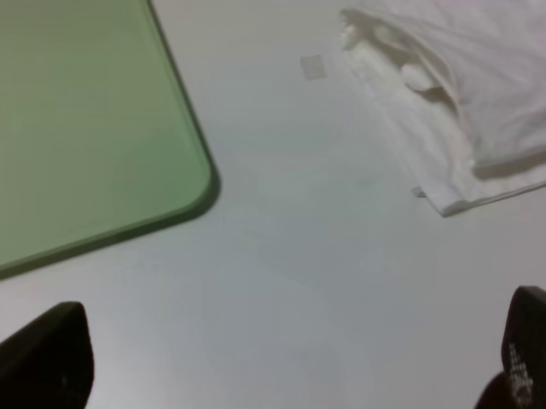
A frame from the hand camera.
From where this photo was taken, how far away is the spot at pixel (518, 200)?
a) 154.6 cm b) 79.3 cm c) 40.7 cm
c)
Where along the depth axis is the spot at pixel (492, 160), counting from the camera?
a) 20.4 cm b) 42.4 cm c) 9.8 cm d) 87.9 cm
b)
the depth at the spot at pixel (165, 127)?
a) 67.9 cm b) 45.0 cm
b)
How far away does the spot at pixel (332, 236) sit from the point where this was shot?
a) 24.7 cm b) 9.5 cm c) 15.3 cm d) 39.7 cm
d)
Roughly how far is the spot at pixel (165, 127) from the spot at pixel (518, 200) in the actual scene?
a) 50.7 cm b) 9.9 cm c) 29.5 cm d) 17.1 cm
c)
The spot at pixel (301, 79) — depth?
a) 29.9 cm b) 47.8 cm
b)
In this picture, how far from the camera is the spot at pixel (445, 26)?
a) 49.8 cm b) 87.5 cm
a)
